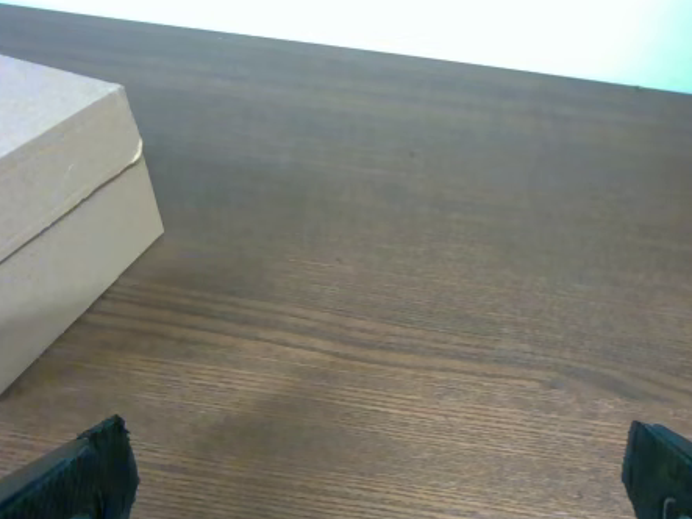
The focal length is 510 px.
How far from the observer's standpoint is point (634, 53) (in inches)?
21.01

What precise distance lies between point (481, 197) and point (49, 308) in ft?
0.943

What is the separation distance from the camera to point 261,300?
0.980 feet

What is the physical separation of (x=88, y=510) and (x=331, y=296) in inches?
8.78

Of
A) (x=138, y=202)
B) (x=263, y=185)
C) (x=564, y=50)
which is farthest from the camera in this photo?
(x=564, y=50)

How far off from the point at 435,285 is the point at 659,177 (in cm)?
25.6

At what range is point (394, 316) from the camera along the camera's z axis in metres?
0.294

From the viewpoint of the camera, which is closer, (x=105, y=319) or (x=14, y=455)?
(x=14, y=455)

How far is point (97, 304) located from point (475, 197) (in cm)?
26.3

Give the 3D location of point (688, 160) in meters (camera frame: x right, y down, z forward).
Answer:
(0.315, -0.091, 0.441)

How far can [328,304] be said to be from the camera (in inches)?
11.79

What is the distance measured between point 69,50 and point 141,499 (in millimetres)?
472

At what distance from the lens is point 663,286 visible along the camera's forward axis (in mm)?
322

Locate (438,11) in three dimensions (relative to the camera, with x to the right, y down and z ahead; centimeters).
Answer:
(10.0, -26.6, 53.8)

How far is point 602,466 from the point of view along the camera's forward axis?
23.2 centimetres

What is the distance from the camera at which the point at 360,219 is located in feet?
1.168

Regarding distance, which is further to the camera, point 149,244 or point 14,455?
point 149,244

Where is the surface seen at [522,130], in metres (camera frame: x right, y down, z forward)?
(0.165, -0.120, 0.460)

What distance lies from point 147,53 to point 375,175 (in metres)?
0.297

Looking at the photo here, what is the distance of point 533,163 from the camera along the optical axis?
0.421 meters

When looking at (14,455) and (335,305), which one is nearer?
(14,455)

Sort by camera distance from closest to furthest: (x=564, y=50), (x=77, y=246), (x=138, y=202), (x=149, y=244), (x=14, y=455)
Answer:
(x=14, y=455) < (x=77, y=246) < (x=138, y=202) < (x=149, y=244) < (x=564, y=50)

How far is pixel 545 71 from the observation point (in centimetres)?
56.2
